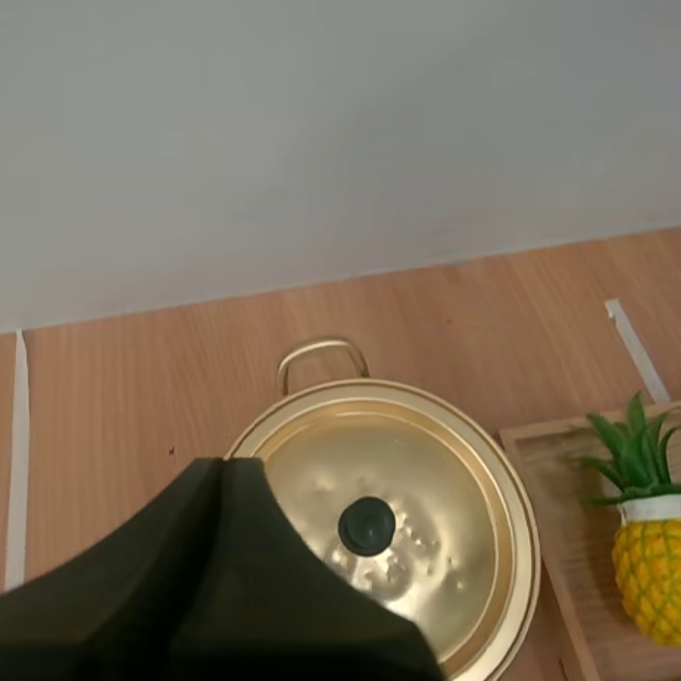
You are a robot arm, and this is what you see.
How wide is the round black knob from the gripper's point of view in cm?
approx. 2.7 cm
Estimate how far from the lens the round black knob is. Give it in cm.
approx. 28.6 cm
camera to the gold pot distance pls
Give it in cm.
approx. 30.8 cm
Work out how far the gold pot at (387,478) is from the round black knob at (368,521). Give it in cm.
approx. 3.0 cm
